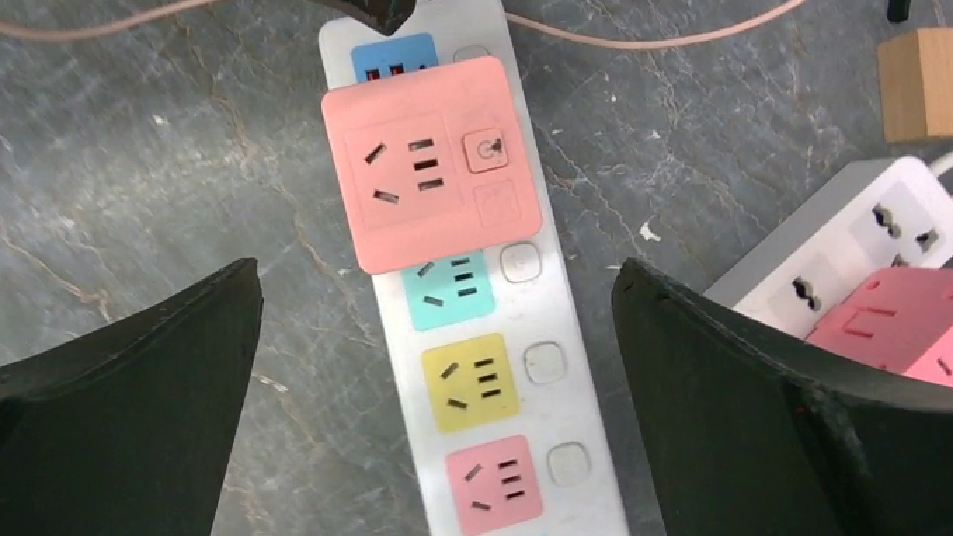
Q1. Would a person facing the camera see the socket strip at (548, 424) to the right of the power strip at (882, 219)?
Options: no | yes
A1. yes

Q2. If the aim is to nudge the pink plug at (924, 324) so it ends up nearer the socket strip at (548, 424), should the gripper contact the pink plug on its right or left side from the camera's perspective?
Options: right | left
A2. right

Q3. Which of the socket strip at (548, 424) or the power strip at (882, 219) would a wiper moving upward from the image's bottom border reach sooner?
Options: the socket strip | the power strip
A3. the socket strip

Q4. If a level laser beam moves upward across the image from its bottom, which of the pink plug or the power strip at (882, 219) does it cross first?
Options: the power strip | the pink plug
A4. the pink plug

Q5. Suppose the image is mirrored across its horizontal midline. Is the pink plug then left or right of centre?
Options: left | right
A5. right

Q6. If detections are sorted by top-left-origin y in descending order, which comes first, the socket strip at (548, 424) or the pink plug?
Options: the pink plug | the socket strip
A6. the socket strip

